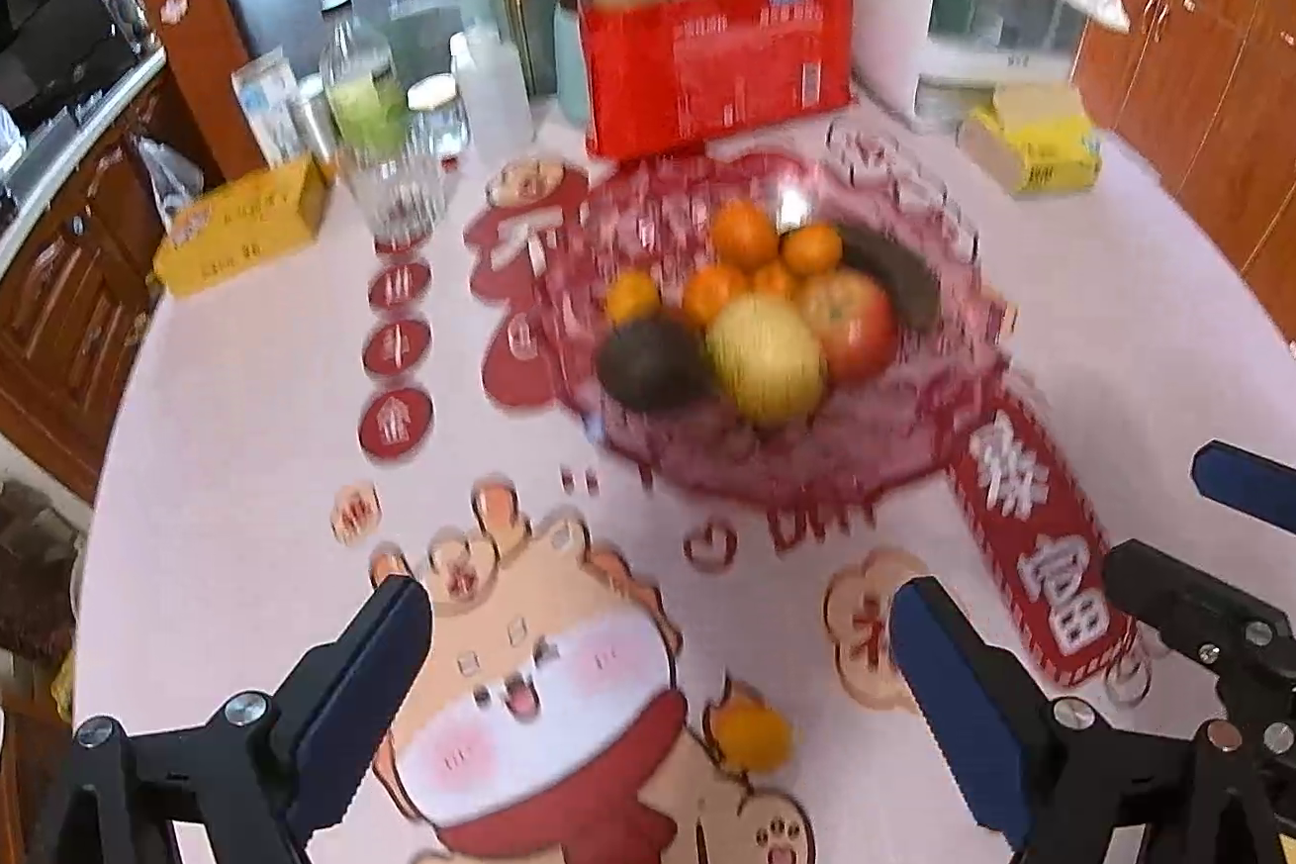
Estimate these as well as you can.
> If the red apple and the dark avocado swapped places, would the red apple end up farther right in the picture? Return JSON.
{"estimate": "no"}
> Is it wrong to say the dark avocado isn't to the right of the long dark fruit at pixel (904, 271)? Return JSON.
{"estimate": "no"}
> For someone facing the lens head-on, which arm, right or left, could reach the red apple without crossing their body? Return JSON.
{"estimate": "left"}
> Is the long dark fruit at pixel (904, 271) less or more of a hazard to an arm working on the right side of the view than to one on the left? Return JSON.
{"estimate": "more"}
